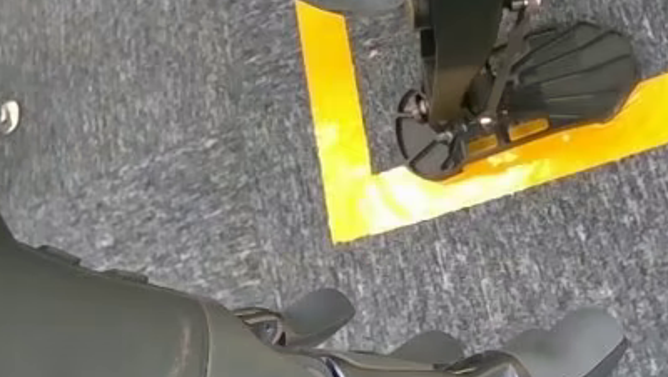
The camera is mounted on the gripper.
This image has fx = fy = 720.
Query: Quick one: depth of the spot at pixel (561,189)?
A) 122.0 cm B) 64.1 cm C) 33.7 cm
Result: B
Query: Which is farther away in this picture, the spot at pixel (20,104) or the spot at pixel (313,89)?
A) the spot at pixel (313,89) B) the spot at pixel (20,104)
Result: B
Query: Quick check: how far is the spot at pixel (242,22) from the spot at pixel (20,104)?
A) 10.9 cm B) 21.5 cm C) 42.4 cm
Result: C
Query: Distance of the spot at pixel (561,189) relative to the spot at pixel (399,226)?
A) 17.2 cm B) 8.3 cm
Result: A
